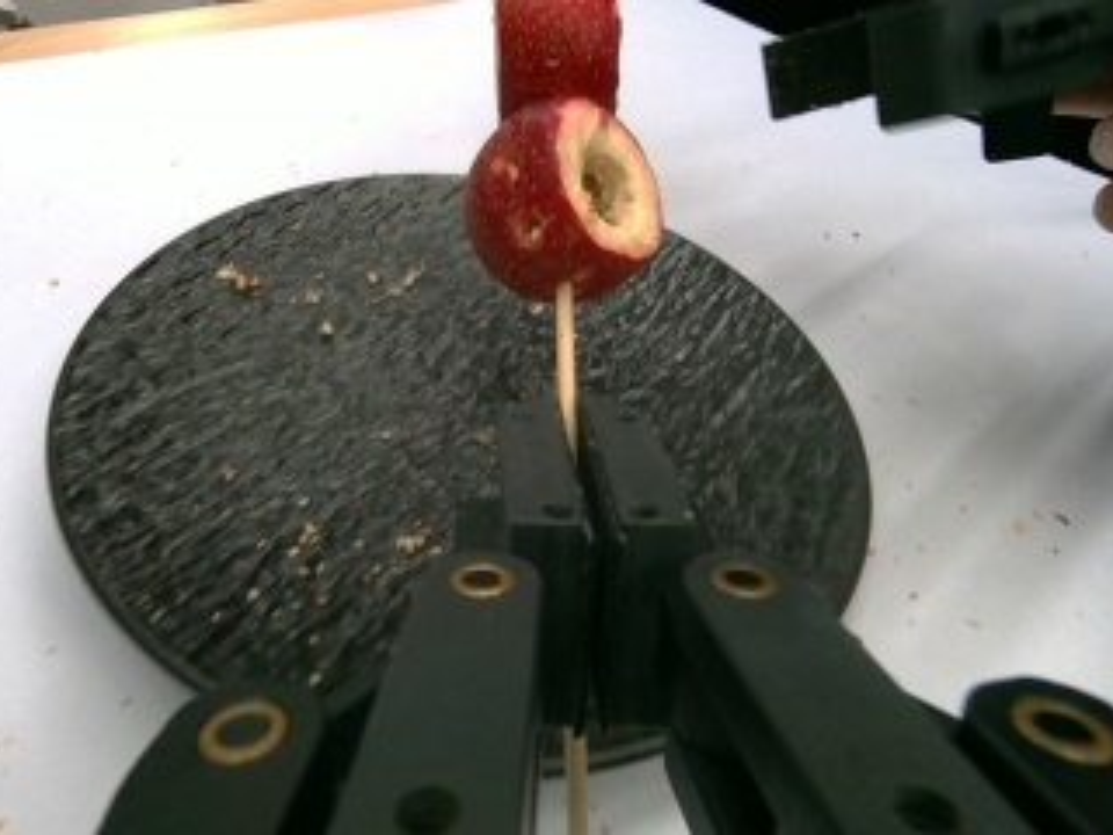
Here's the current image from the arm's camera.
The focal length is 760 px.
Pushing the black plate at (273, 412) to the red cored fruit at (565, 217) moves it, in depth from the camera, closer
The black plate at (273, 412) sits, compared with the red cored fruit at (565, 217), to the left in the photo.
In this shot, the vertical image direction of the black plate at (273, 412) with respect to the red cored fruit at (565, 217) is down.
